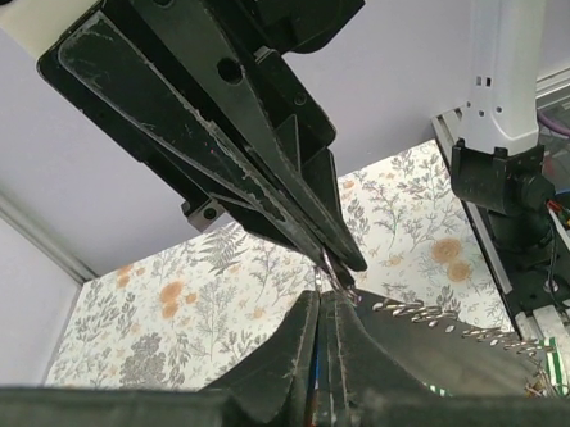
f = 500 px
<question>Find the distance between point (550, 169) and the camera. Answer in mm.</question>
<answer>Its depth is about 617 millimeters.</answer>
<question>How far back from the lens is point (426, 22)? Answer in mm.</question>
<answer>It's roughly 726 millimeters from the lens.</answer>
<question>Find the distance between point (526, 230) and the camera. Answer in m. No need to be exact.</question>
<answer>About 0.51 meters.</answer>
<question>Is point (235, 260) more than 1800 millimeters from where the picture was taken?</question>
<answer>No.</answer>
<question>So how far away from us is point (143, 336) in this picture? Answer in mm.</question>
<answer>That's 783 millimeters.</answer>
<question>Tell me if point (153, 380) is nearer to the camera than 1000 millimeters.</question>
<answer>Yes.</answer>
